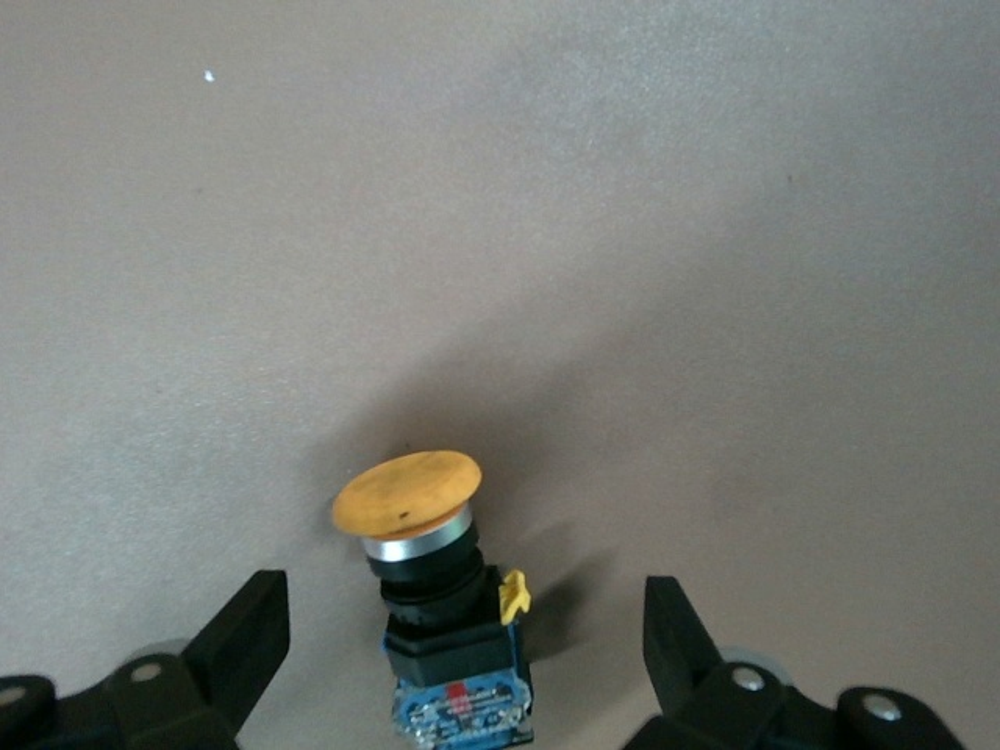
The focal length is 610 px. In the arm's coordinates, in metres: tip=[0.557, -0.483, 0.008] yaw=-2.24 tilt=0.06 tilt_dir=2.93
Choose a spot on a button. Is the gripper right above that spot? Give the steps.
Button: at (441, 625)
Going straight down, the gripper lands at: (466, 610)
Gap right in the picture ~ -0.006 m
Gap up in the picture ~ 0.001 m
Picture right, in the arm's axes = (cos(yaw), sin(yaw)) = (cos(-2.24), sin(-2.24)) = (-0.620, -0.784)
Picture up, in the arm's axes = (-sin(yaw), cos(yaw)) = (0.784, -0.620)
Move = gap right * picture right + gap up * picture up = -0.006 * (-0.620, -0.784) + 0.001 * (0.784, -0.620) = (0.005, 0.004) m
Target = tip + move = (0.557, -0.483) + (0.005, 0.004) = (0.562, -0.479) m
Distance to move = sqrt(0.005**2 + 0.004**2) = 0.006 m
Lined up (within 0.02 m)? 0.006 < 0.02, so yes
